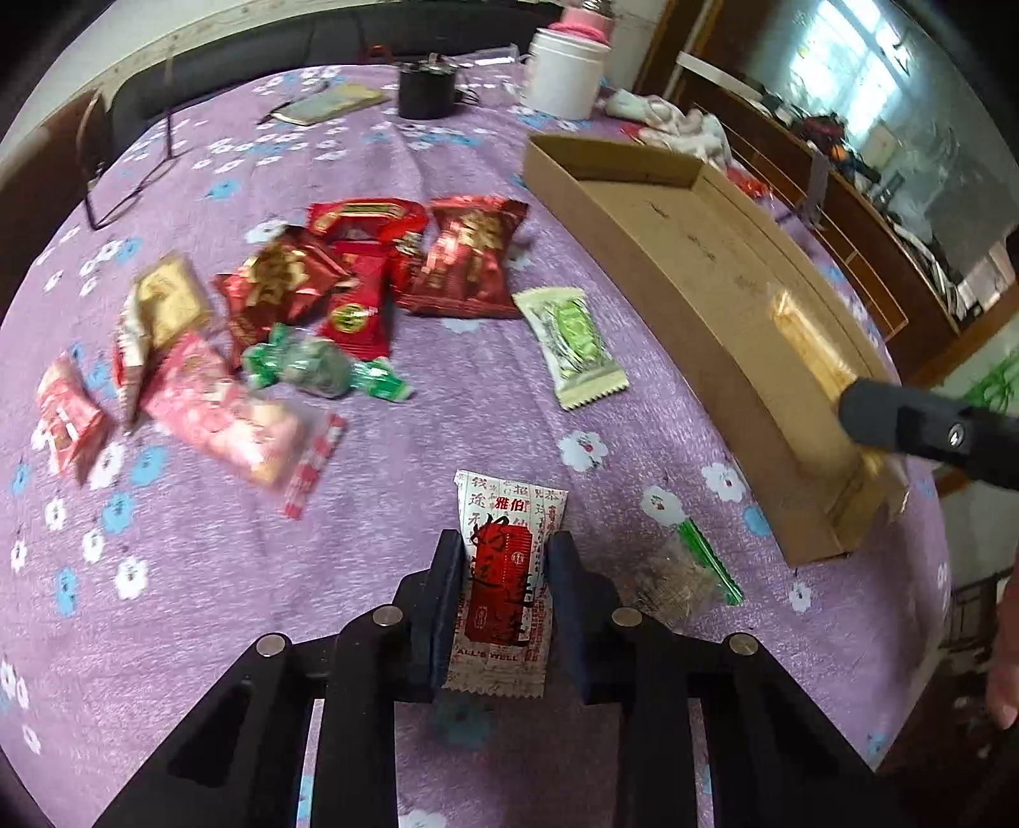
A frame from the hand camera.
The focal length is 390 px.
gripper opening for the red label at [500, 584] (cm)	1.7
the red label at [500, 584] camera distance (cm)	11.2
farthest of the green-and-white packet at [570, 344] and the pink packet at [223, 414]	green-and-white packet
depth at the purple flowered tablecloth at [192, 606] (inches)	3.9
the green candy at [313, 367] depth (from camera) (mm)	133
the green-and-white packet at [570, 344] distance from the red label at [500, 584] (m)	0.099
